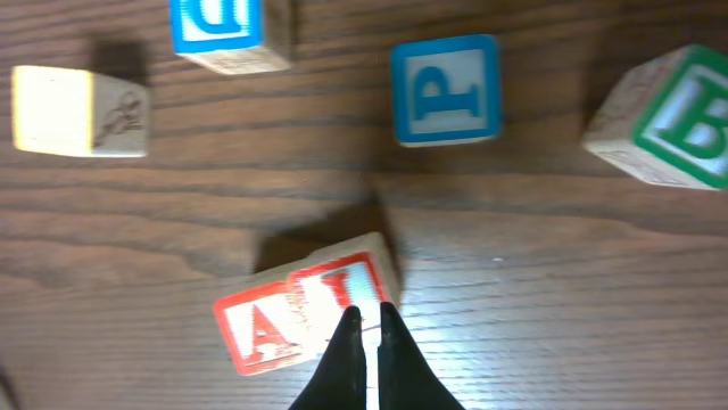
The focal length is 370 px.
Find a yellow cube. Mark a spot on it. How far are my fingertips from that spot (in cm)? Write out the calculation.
Where the fingertips would meet: at (360, 338), depth ≈ 9.5 cm
Yellow cube: at (79, 111), depth ≈ 12.8 cm
Ahead = object depth - fingertip depth = 12.8 - 9.5 = 3.3 cm
Right of the fingertips ≈ -9.8 cm
Down from the fingertips ≈ -6.7 cm
Distance = √(ahead² + right² + down²) = √(3.3² + (-9.8)² + (-6.7)²) = 12.3 cm
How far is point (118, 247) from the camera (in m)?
0.166
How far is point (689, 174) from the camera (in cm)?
10.0
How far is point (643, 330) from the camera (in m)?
0.135
